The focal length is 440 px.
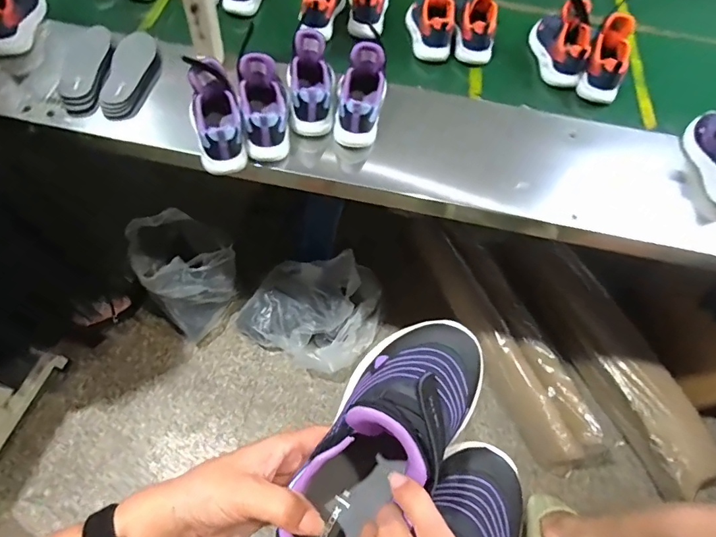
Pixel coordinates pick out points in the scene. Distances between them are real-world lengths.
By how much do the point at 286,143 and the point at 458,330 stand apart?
0.514 m

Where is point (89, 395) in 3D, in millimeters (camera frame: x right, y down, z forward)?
(-762, 359, 1200)

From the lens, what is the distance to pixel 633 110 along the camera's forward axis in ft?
3.197

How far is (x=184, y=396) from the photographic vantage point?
1236 mm

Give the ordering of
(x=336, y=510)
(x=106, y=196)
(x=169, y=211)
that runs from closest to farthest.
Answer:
(x=336, y=510) < (x=106, y=196) < (x=169, y=211)

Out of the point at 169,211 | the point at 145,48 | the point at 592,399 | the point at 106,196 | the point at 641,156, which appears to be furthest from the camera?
the point at 592,399

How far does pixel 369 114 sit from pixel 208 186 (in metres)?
0.701

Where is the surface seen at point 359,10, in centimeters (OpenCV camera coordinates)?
(-0.1, -53.3, 92.5)

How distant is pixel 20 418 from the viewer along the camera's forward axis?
1.084m

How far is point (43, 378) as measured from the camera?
1.119m

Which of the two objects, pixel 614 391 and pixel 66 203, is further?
pixel 614 391

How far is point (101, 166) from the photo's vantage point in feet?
3.247

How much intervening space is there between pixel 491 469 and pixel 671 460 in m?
1.211

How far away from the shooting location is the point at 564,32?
3.097 feet

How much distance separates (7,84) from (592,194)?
114.1 cm

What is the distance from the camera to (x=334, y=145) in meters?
0.795

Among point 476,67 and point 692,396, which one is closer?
point 476,67

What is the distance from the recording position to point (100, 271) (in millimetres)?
1175

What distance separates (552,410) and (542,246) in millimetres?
509

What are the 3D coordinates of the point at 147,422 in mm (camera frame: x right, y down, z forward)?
(-591, 431, 1201)

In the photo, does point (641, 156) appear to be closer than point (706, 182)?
No

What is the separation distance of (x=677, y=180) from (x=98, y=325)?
1.458 m

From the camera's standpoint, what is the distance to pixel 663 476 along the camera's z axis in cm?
123.1
